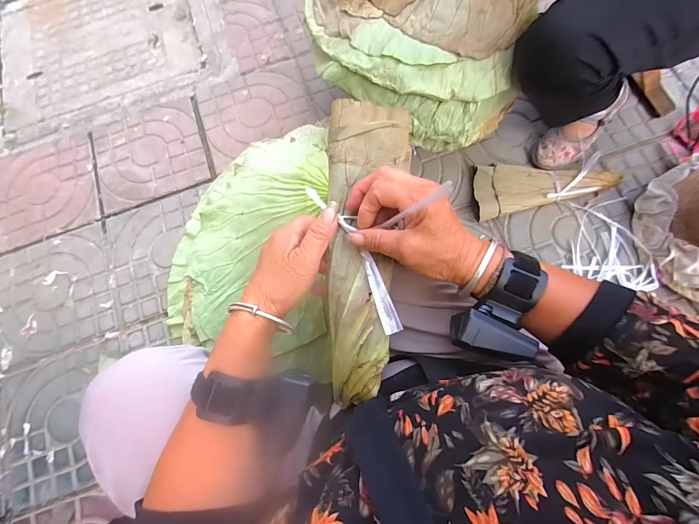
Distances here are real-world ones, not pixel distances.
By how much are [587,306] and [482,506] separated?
0.169 m

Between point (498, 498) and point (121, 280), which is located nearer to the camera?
point (498, 498)

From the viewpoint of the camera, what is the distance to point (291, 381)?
0.271m

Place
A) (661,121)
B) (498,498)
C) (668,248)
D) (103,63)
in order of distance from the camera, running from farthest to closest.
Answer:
(103,63)
(661,121)
(668,248)
(498,498)

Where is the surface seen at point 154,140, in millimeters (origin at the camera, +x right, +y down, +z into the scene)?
(-526, -327, 891)

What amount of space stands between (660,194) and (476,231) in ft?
1.131

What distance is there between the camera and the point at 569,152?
2.398ft

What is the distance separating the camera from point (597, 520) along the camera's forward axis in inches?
6.66

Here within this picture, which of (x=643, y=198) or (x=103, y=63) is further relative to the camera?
(x=103, y=63)

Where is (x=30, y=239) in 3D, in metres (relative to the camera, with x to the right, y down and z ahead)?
(-0.807, -0.058, 0.837)

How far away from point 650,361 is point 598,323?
4.0 centimetres

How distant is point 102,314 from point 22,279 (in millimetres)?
236

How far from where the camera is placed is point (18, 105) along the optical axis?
963 mm

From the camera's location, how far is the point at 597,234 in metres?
0.722

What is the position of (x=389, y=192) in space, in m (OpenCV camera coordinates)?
(0.034, -0.059, 0.278)

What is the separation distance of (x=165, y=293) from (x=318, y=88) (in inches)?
26.07

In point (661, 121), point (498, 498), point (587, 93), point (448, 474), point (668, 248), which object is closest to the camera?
point (498, 498)

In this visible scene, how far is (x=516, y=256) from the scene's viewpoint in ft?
0.924

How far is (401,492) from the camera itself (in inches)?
7.96

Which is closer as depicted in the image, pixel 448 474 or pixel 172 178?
pixel 448 474

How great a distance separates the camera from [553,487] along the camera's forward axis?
18.3 cm

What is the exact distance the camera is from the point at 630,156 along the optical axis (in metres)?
0.756

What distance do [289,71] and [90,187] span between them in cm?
61.8
